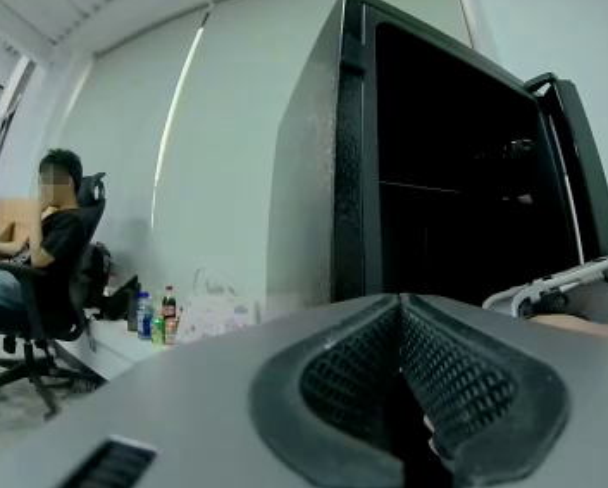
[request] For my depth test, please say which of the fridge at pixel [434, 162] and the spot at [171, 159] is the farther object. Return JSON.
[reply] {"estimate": "spot at [171, 159]"}
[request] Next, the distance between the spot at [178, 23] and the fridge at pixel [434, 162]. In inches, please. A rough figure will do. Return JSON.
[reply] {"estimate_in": 101}
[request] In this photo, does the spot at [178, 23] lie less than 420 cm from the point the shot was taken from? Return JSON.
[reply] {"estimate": true}
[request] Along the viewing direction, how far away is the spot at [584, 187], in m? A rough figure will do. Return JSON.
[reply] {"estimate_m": 0.22}
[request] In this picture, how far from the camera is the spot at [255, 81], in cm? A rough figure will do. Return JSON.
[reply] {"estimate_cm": 131}
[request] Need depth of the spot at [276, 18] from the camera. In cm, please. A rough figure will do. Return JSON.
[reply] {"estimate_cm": 130}
